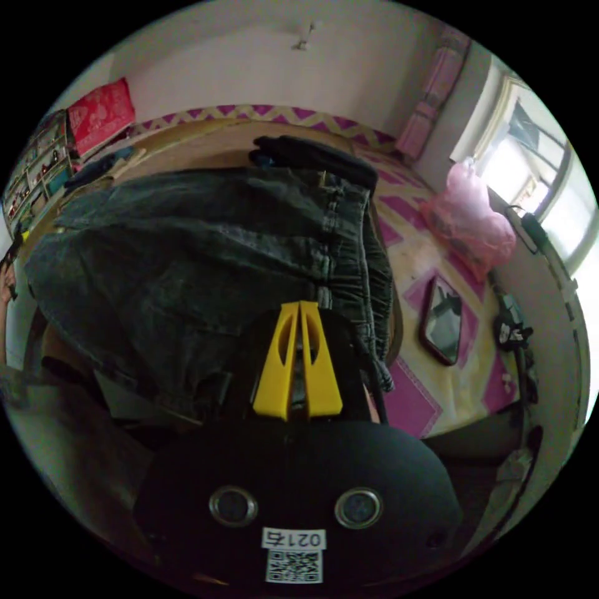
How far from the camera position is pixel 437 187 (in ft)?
3.33

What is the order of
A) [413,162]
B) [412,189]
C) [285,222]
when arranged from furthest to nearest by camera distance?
[413,162] → [412,189] → [285,222]

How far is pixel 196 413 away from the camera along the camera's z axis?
0.534 feet

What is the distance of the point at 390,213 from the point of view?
0.52 metres

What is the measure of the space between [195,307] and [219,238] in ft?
0.37

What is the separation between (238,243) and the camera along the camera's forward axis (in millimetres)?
259

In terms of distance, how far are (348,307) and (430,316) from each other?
0.21m

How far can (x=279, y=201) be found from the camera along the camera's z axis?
0.33 meters

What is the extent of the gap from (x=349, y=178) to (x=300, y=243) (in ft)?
0.99

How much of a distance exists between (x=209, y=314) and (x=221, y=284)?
0.160ft

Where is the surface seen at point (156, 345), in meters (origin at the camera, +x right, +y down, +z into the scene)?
(-0.192, 0.055, 0.187)

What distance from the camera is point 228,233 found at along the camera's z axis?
0.26 meters

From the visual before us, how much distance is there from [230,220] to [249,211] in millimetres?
44

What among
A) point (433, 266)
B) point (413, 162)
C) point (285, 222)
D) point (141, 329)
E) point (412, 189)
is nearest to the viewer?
point (141, 329)

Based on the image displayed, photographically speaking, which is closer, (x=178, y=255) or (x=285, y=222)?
(x=178, y=255)

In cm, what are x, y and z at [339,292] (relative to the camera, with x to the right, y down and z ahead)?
(5.4, -1.7, 24.3)

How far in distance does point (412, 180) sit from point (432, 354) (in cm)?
133.9

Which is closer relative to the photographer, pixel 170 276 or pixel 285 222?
pixel 170 276

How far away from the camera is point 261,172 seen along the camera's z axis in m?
0.41

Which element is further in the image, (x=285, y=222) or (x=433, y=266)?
(x=433, y=266)

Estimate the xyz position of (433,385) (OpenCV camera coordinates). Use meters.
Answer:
(0.244, 0.147, 0.251)

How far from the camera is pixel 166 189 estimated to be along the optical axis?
365 millimetres

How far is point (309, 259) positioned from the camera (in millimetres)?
260
